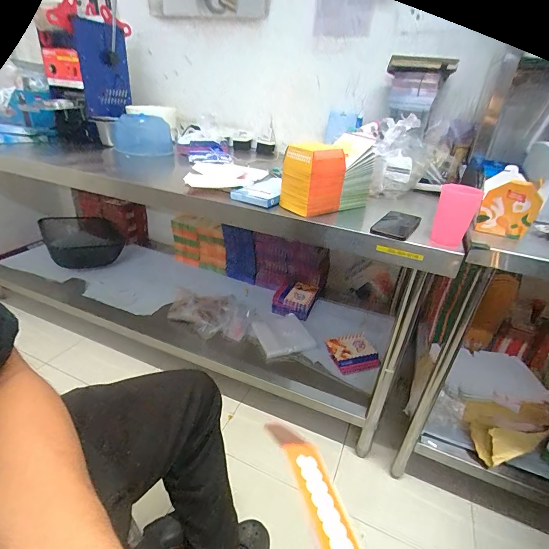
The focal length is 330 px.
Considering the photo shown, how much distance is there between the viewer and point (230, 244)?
1608 mm

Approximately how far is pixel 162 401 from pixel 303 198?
551 millimetres

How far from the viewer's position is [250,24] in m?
1.38

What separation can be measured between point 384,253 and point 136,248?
5.099 feet

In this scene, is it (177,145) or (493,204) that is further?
(177,145)

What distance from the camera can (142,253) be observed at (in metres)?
1.87

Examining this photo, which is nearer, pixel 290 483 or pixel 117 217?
pixel 290 483

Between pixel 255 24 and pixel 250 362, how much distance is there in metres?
1.36

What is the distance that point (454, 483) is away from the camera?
103.1 centimetres

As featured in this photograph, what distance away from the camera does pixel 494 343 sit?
130.1 cm

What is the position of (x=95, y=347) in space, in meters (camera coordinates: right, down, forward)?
(-0.782, 0.320, 1.442)

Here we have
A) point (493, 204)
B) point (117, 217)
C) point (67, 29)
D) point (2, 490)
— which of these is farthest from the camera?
point (117, 217)

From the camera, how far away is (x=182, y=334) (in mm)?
1303

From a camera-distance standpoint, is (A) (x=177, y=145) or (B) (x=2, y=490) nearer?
(B) (x=2, y=490)

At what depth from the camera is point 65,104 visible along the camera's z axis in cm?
130.6

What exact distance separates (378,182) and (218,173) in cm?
52.8

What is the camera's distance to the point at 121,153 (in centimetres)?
125.8

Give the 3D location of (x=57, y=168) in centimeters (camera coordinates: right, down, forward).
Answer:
(-65.1, -31.7, 99.1)

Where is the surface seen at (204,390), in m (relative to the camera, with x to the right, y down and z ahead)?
(-0.150, 0.249, 0.709)

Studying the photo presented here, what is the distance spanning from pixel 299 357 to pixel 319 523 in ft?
3.48

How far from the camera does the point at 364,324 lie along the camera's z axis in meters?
1.44

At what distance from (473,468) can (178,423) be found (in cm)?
84.1

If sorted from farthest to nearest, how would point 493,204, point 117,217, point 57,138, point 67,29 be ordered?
point 117,217
point 57,138
point 67,29
point 493,204
